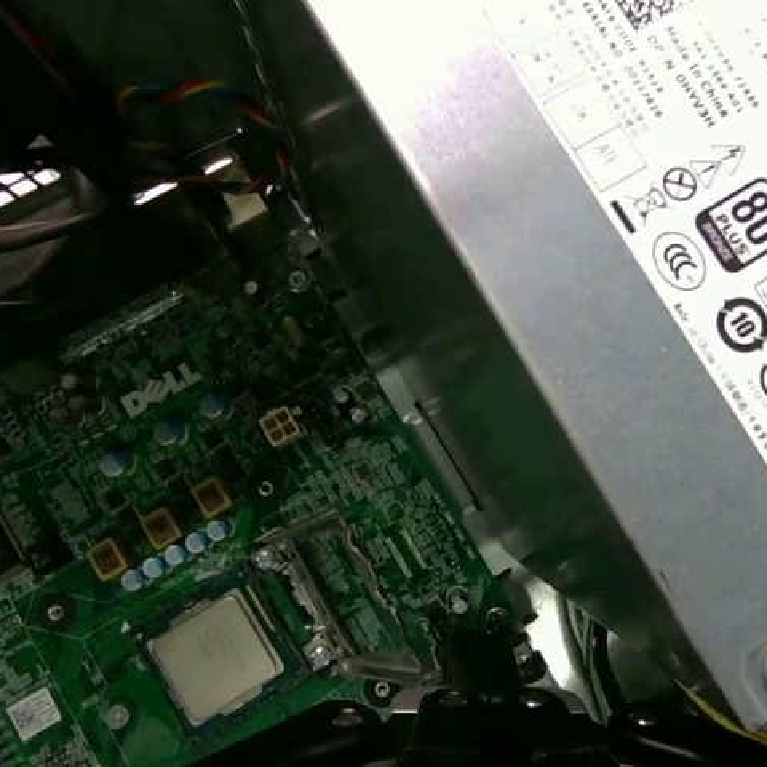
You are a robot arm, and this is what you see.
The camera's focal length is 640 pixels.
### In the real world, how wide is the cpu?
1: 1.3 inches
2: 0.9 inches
1

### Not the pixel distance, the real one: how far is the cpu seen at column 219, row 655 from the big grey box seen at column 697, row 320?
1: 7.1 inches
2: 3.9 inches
1

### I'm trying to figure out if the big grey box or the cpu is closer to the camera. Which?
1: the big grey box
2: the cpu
1

